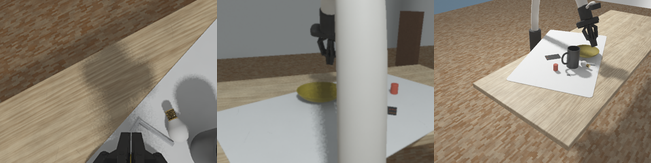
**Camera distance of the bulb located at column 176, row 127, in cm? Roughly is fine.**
The bulb located at column 176, row 127 sits about 22 cm away.

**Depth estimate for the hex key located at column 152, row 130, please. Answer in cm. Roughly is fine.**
About 25 cm from the camera.

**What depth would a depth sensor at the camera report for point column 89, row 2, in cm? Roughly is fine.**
154 cm or so.

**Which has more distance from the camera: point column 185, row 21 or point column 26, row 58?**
Point column 26, row 58, by depth.

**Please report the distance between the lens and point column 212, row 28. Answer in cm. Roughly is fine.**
It's 30 cm away.

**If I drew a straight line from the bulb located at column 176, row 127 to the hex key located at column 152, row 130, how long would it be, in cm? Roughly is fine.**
Straight line: 4 cm.

